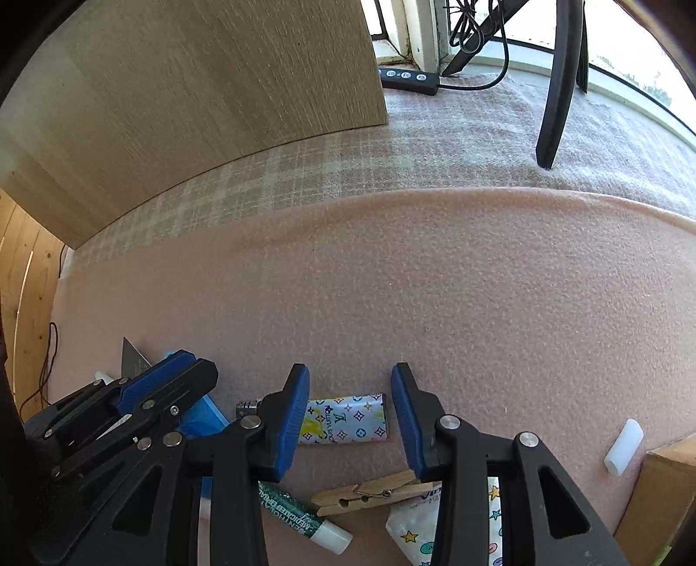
[request] Check which of the point at [488, 199] and the point at [570, 353] is farther from the camera.
[reply] point at [488, 199]
[request] Where along the depth axis is the point at [148, 325], counting from the camera, in cm? Leave out the unit.
[reply] 17.5
[request] Looking at this photo, what's the depth of the point at [312, 337], in cm? Leave out the unit.
[reply] 13.8
